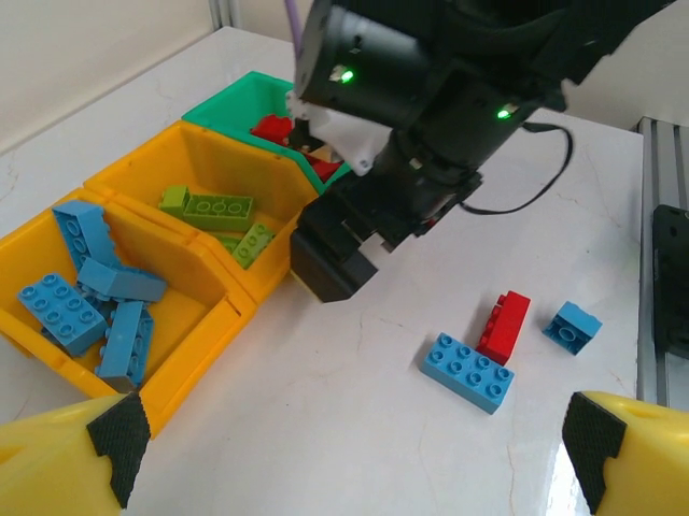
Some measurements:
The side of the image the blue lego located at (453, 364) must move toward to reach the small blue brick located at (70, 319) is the left.
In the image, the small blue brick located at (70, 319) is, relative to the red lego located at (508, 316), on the left.
